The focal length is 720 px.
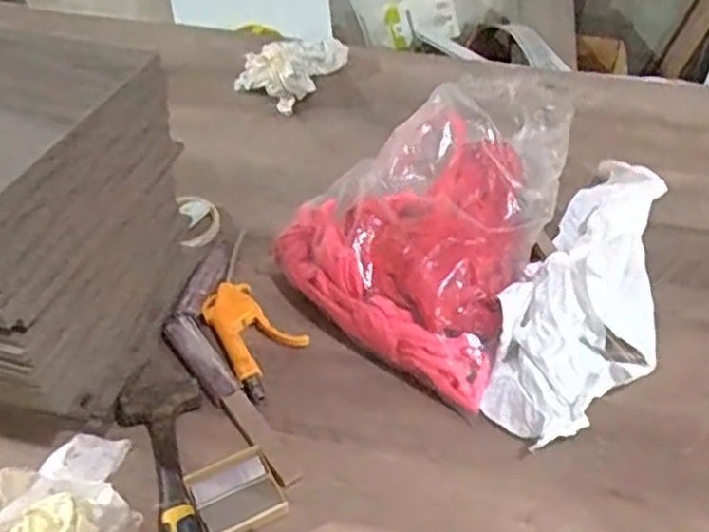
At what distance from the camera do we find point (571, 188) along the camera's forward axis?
0.910 metres

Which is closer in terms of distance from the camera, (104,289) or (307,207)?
(104,289)

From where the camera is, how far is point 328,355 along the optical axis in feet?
2.455

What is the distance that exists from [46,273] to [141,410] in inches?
7.85

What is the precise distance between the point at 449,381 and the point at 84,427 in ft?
1.110

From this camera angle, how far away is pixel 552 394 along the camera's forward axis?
66.8 cm

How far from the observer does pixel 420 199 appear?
2.519 ft

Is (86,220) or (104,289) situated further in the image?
(104,289)

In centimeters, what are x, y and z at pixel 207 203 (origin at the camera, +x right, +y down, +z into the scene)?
(-17.7, -7.5, 86.6)

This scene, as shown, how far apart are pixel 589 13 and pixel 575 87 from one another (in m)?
1.114

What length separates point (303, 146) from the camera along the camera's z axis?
98.1 centimetres

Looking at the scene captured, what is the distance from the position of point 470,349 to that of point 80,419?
36.1 cm

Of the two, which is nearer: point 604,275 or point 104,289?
point 104,289

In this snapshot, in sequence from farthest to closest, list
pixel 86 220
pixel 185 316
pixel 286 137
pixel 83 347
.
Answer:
pixel 286 137
pixel 185 316
pixel 83 347
pixel 86 220

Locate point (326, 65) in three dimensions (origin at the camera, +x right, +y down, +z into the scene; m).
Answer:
(-0.041, -0.289, 1.036)

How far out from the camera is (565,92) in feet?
3.564

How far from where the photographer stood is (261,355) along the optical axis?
741mm

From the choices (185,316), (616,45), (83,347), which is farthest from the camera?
(616,45)

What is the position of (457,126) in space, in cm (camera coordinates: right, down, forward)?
(11.7, -15.7, 81.2)

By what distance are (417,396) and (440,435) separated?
0.049m

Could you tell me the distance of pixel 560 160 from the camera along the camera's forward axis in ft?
2.568

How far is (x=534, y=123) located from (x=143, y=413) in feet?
1.609

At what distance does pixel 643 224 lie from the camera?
0.775 meters
